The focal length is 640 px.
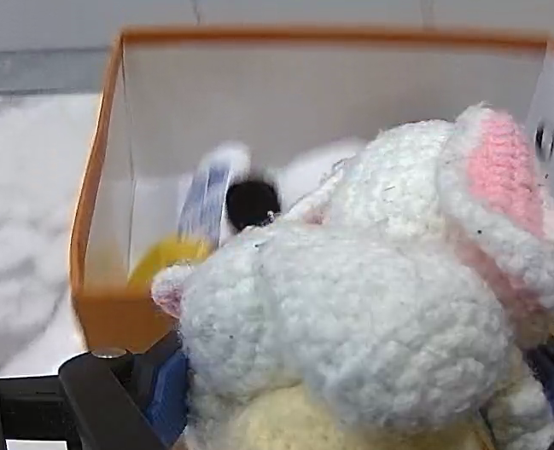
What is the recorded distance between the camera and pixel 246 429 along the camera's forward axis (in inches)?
4.01

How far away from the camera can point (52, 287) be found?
1.116 ft

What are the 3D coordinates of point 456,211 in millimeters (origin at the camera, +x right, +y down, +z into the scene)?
(30, -2, 106)

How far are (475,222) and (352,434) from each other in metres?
0.041

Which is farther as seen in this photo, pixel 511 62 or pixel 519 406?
pixel 511 62

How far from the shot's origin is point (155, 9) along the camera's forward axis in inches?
53.10

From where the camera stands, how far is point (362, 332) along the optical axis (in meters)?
0.092

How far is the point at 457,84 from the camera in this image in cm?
39.6

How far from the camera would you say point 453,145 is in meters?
0.114

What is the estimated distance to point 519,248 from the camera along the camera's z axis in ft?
0.330

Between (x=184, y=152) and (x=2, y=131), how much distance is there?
0.526 feet

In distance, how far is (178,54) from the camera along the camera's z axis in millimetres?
356

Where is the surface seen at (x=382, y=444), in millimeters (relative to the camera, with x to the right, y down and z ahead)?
(16, 35, 95)

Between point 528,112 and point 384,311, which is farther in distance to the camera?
point 528,112

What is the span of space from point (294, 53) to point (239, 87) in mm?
39

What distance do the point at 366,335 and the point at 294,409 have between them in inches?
0.74

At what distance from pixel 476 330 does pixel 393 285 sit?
0.014m

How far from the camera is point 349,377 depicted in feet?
0.301

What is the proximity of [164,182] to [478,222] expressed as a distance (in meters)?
0.320

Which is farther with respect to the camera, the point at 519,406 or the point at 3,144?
the point at 3,144

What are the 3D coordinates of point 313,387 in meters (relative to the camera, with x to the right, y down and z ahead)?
(0.005, 0.025, 0.097)
